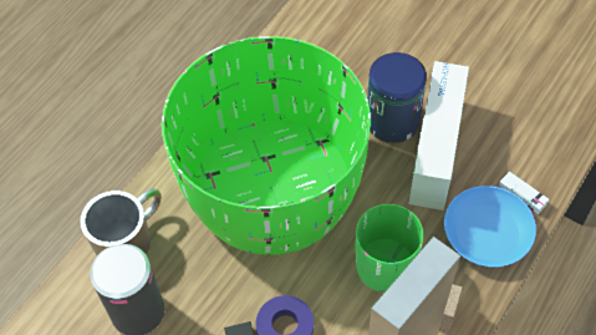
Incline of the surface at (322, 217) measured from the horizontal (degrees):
85 degrees
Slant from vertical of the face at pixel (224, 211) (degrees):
1 degree
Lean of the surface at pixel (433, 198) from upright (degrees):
0 degrees
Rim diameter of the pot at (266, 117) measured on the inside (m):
0.240 m
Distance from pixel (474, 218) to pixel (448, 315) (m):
0.169 m
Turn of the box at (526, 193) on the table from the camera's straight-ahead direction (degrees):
46 degrees
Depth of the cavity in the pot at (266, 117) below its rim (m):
0.152 m
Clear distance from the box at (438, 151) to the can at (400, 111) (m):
0.005 m
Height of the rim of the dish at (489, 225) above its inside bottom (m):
0.019 m
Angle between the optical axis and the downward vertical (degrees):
32 degrees
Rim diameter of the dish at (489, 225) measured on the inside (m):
0.112 m
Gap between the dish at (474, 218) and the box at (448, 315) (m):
0.051 m
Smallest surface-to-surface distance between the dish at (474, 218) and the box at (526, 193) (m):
0.009 m
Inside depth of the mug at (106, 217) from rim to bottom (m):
0.065 m
